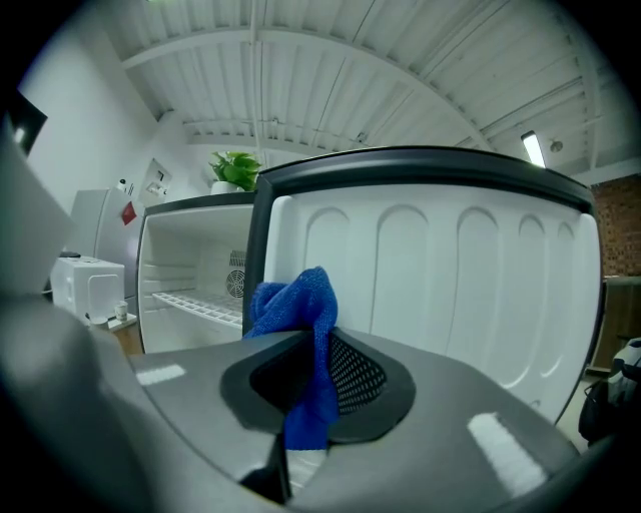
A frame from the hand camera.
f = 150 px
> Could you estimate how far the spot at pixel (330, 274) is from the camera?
approximately 0.122 m
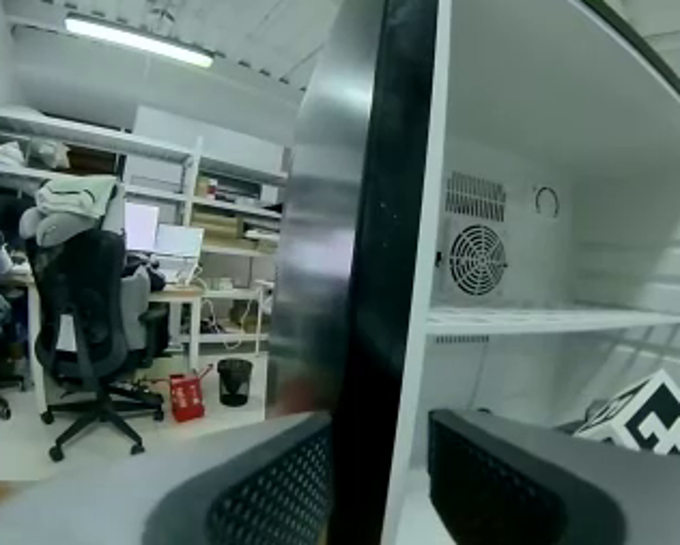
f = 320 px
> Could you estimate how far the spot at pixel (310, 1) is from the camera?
approximately 1.986 m
